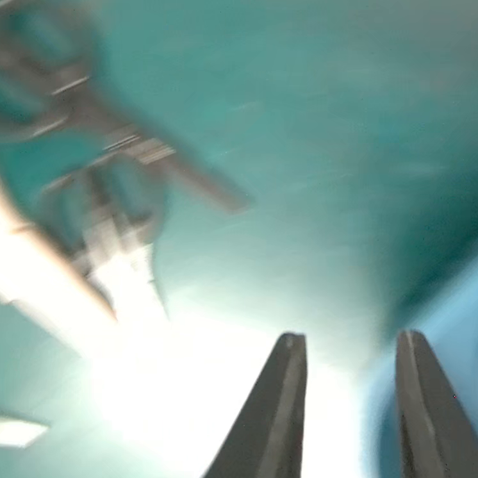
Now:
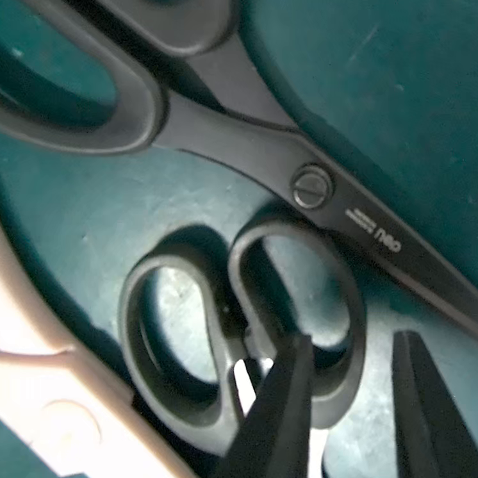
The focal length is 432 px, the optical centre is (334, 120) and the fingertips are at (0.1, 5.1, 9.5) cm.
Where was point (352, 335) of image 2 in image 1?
[153, 200]
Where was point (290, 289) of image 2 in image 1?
[123, 184]
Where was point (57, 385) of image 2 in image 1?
[14, 245]
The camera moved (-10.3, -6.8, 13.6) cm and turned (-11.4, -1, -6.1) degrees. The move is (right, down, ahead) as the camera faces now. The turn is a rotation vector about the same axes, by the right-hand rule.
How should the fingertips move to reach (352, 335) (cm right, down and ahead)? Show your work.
In image 1: (153, 200)
Lens distortion: small
With the camera's turn undone = (153, 200) rotated by (11.4, 1, 6.1) degrees = (161, 94)
Shift in y = 94 - 335 = -241 px
Pixels from centre = 94 - 120 = -26 px
Depth = (focal length × move down - pixels from centre × move ahead) / shift = (432 × (-6.8) - (-26) × 13.6) / (-241) = (-2937.6 - (-353.6)) / (-241) = -2584 / (-241) = 10.7 cm
Right of the camera ≈ 0.4 cm
Down from the camera ≈ 5.0 cm
From the fingertips = (right, down, depth) - fingertips = (0.4, 5.0, 10.7) - (0.1, 5.1, 9.5) = (0.3, -0.1, 1.2) cm
If I closed now, would that point be between the fingertips? maybe
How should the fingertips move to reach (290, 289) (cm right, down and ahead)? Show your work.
In image 1: (123, 184)
Lens distortion: small
With the camera's turn undone = (123, 184) rotated by (11.4, 1, 6.1) degrees = (132, 75)
Shift in y = 75 - 289 = -214 px
Pixels from centre = 75 - 120 = -45 px
Depth = (focal length × move down - pixels from centre × move ahead) / shift = (432 × (-6.8) - (-45) × 13.6) / (-214) = (-2937.6 - (-612)) / (-214) = -2325.6 / (-214) = 10.9 cm
Right of the camera ≈ -1.1 cm
Down from the camera ≈ 4.0 cm
From the fingertips = (right, down, depth) - fingertips = (-1.1, 4.0, 10.9) - (0.1, 5.1, 9.5) = (-1.2, -1.1, 1.4) cm
If I closed now, would that point be between the fingertips? no
